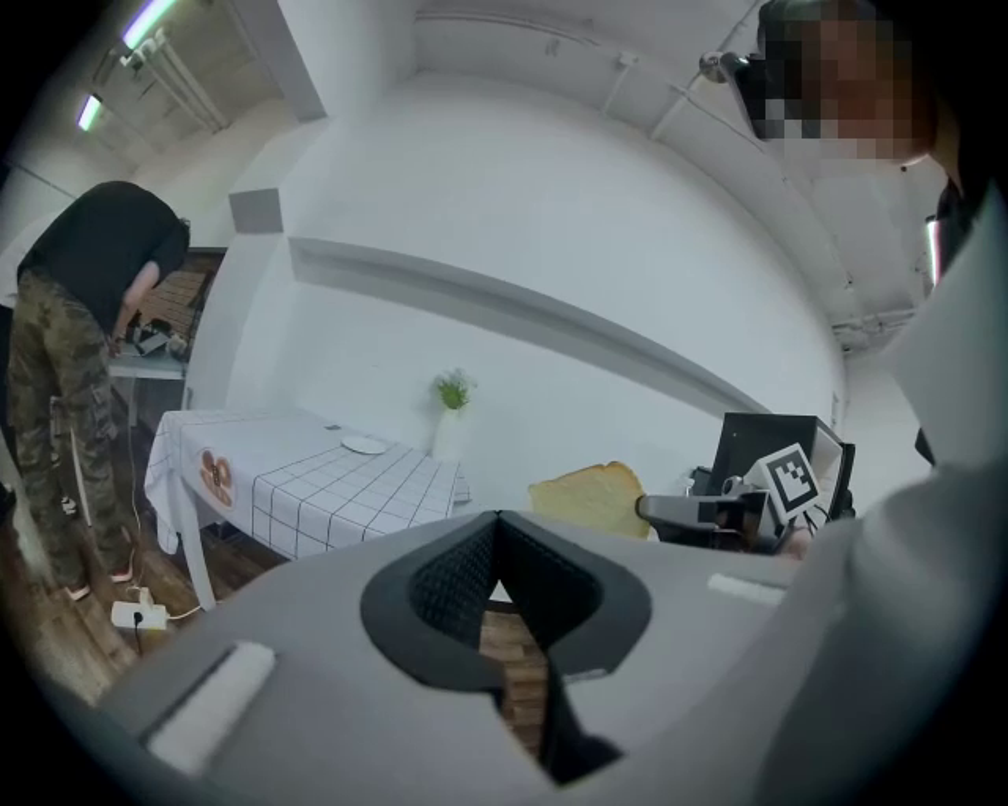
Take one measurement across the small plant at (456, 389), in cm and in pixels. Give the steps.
Real size ≈ 13.9 cm
Edges: (442, 375), (469, 402)
Apparent size = sqrt((469 - 442)^2 + (402 - 375)^2) = 38 px
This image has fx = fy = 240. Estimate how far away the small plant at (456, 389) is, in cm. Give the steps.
Depth = focal length * real size / apparent size = 240 * 13.9 / 38 = 87.8 cm
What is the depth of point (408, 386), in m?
0.937
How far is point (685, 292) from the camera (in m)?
0.927
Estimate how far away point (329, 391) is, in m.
0.893
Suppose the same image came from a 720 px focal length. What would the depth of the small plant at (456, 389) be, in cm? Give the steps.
Depth = focal length * real size / apparent size = 720 * 13.9 / 38 = 263.4 cm
